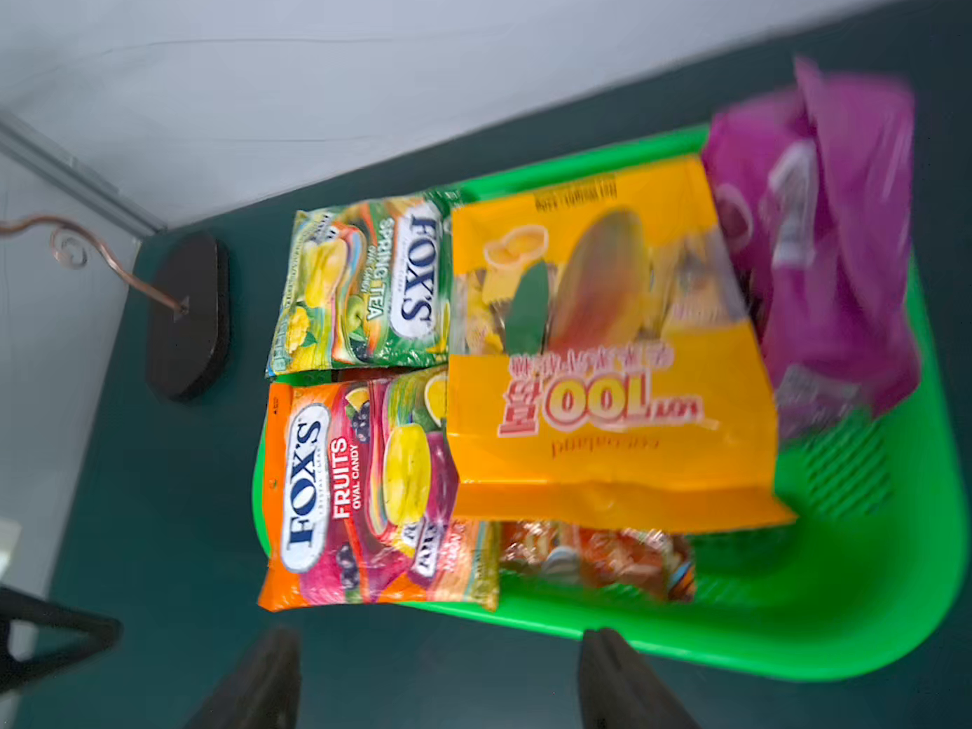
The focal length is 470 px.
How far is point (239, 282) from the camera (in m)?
0.58
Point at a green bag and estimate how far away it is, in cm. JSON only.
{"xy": [369, 284], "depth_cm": 31.0}
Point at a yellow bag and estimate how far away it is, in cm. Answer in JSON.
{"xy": [607, 357], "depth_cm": 20.6}
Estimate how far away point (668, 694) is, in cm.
6.9
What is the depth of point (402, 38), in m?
0.43
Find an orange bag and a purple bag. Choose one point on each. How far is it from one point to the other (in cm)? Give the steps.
Orange bag: pixel (369, 495), depth ≈ 27.9 cm
Purple bag: pixel (820, 247), depth ≈ 18.6 cm
Offset in the image plane ≈ 21.9 cm
Depth offset = 27.9 − 18.6 = 9.3 cm
Total distance = √(offset in the image plane² + depth offset²) = √(21.9² + 9.3²) = 23.8 cm
